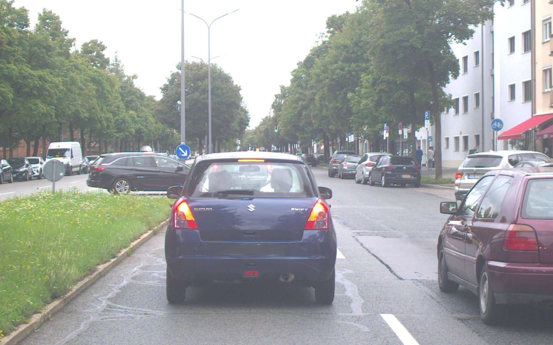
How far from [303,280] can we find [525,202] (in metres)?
2.46

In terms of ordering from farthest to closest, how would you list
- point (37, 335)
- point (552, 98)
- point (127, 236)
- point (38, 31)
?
1. point (38, 31)
2. point (552, 98)
3. point (127, 236)
4. point (37, 335)

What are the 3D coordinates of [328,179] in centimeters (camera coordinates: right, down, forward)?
(50, 7, 1141)

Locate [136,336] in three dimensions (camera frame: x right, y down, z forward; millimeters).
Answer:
(-1174, 1366, 10026)

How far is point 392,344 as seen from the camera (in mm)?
9628

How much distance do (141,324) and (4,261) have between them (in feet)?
12.2

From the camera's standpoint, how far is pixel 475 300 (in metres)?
12.2

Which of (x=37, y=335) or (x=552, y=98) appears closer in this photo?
(x=37, y=335)

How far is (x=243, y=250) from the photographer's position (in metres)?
11.2

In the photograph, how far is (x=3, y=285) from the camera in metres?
11.3

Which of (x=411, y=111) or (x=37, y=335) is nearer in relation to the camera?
(x=37, y=335)

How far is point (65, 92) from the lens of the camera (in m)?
78.9

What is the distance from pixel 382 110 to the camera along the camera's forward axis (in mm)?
73883

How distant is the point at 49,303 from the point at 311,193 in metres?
2.63

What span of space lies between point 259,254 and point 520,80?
65120 millimetres

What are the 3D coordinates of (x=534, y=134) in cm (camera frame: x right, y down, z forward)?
(1335, -197, 6226)

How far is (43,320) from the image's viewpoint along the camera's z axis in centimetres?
1003

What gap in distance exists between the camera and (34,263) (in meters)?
13.6

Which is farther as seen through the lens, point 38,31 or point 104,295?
point 38,31

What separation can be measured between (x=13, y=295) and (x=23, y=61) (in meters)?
63.6

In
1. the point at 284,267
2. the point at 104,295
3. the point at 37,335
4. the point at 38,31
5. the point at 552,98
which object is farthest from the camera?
the point at 38,31

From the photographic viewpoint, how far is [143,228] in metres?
19.3

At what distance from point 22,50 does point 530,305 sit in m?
65.4
